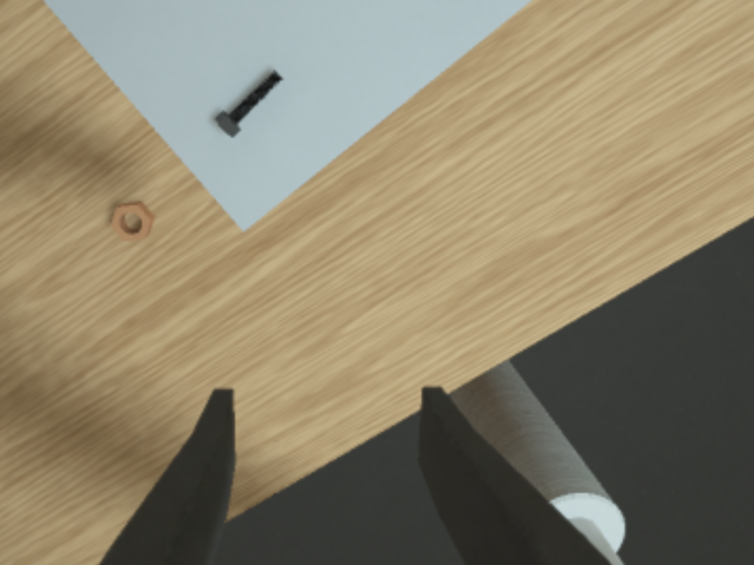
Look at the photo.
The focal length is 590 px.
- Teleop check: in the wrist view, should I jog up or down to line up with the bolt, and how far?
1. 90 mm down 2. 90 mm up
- 2
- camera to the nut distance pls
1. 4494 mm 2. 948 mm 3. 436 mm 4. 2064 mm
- 3
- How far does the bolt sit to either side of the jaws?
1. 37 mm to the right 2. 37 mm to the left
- 2
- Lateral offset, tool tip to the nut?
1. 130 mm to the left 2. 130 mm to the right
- 1
